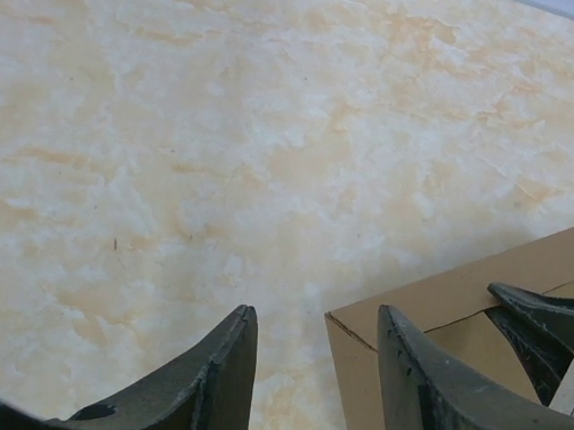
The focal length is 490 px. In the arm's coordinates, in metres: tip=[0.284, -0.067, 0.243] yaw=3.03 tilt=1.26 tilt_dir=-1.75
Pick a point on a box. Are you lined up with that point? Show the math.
Box: pixel (555, 265)
Where the gripper would land, going straight down: (246, 396)
Error right in the image ≈ 0.167 m
Error up in the image ≈ 0.067 m
Image right, in the arm's axes = (cos(yaw), sin(yaw)) = (cos(3.03), sin(3.03)) = (-0.994, 0.111)
Image up, in the arm's axes = (-sin(yaw), cos(yaw)) = (-0.111, -0.994)
Move = error right × image right + error up × image up = 0.167 × (-0.994, 0.111) + 0.067 × (-0.111, -0.994) = (-0.173, -0.048) m
Target = tip + move = (0.284, -0.067) + (-0.173, -0.048) = (0.111, -0.115) m
Length of the move = √((-0.173)² + (-0.048)²) = 0.180 m
Lined up (within 0.02 m)? 0.180 ≥ 0.02, so no
